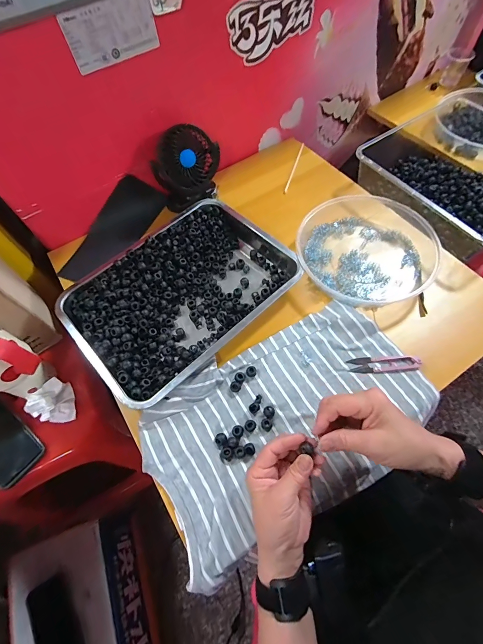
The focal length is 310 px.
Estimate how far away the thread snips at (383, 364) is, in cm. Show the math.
Opposite edges: (347, 365), (421, 363)
Physical span ≈ 10.7 cm
Apparent span = √((421 − 347)² + (365 − 363)²) = 74 px
Distance = focal length × physical span ÷ apparent span = 310 × 10.7 ÷ 74 = 44.8 cm
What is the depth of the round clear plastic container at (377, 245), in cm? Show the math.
Opposite edges: (296, 250), (441, 250)
Physical span ≈ 25.0 cm
Apparent span = 441 − 296 = 145 px
Distance = focal length × physical span ÷ apparent span = 310 × 25.0 ÷ 145 = 53.4 cm
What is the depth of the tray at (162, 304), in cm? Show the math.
Opposite edges: (93, 369), (273, 238)
Physical span ≈ 36.2 cm
Apparent span = √((273 − 93)² + (369 − 238)²) = 223 px
Distance = focal length × physical span ÷ apparent span = 310 × 36.2 ÷ 223 = 50.3 cm
